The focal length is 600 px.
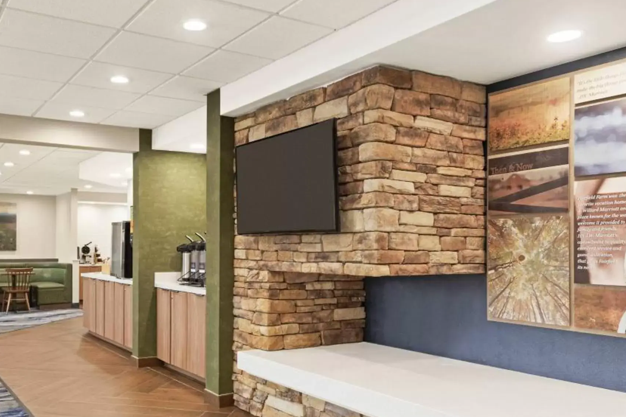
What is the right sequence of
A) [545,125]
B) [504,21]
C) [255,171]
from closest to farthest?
[504,21] → [545,125] → [255,171]

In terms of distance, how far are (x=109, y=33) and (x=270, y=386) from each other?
2508 millimetres

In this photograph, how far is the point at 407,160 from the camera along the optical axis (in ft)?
11.3

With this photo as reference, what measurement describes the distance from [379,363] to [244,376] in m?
1.22

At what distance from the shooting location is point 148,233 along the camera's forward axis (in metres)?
5.91

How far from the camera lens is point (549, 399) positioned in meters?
2.89

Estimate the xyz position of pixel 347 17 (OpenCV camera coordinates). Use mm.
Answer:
(165, -988, 3236)

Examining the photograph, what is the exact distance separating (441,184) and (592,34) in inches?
40.5

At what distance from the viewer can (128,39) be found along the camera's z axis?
3399mm

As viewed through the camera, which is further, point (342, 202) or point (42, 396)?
point (42, 396)

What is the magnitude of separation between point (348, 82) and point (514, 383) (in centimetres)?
186

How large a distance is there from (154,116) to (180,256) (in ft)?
4.99

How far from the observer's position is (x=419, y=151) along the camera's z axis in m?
3.50

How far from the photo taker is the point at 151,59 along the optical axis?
3.77 m

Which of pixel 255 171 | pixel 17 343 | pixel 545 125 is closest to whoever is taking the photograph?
pixel 545 125

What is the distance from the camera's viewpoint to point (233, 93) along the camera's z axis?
14.4 feet

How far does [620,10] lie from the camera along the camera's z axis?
109 inches

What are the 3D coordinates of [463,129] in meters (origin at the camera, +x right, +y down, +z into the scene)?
(0.87, -0.46, 3.72)

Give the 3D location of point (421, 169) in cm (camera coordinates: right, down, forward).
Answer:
(59, -21, 350)

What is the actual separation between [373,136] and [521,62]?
2.88ft

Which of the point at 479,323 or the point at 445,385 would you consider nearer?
the point at 445,385

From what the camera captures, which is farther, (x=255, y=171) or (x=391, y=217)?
(x=255, y=171)

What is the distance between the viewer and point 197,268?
556cm
